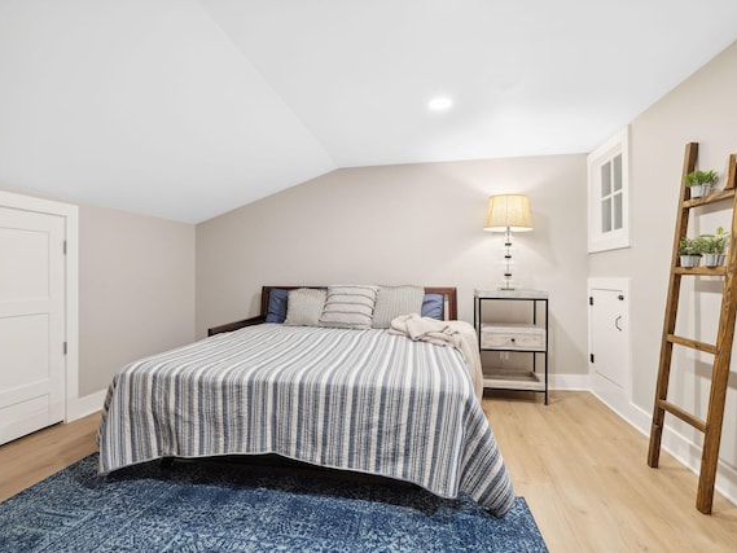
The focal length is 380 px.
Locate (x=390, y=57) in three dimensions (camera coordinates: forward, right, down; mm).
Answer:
(2064, 116, -1175)

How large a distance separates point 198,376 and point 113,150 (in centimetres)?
162

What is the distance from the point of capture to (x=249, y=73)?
2178mm

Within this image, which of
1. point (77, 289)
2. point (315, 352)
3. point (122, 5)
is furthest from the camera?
point (77, 289)

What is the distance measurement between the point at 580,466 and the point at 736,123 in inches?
74.6

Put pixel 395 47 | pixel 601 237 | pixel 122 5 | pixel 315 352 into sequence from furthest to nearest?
pixel 601 237, pixel 315 352, pixel 395 47, pixel 122 5

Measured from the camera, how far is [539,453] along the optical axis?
91.4 inches

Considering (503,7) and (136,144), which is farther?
(136,144)

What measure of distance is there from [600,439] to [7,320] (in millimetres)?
3868

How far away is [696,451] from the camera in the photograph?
2094mm

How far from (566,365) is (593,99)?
2330 millimetres

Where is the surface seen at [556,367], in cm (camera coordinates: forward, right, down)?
(367, 177, 86)

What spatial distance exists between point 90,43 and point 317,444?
2.03m

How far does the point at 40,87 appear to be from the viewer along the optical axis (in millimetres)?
1740

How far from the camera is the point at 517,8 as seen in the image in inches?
66.7

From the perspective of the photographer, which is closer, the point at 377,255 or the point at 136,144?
the point at 136,144

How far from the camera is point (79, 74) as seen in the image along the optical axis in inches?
69.2

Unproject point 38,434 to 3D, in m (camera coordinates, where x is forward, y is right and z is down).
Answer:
(2.53, -2.23, 1.07)

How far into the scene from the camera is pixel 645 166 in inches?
104

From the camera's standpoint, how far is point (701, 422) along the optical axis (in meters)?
1.82

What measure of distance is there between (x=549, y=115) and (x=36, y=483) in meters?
3.80

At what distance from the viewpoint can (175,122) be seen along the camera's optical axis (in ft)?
7.85

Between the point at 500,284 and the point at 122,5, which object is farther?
the point at 500,284
